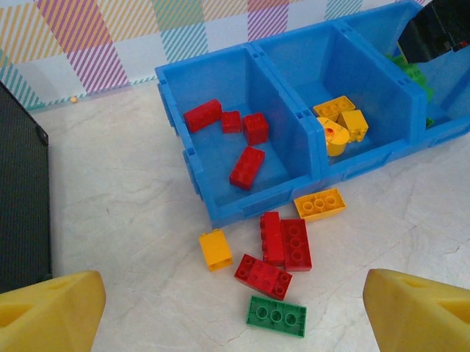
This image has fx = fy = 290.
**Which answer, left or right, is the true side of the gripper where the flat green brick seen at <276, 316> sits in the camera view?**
right

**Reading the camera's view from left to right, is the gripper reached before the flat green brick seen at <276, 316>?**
yes

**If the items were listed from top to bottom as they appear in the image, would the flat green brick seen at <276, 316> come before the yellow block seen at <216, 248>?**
no

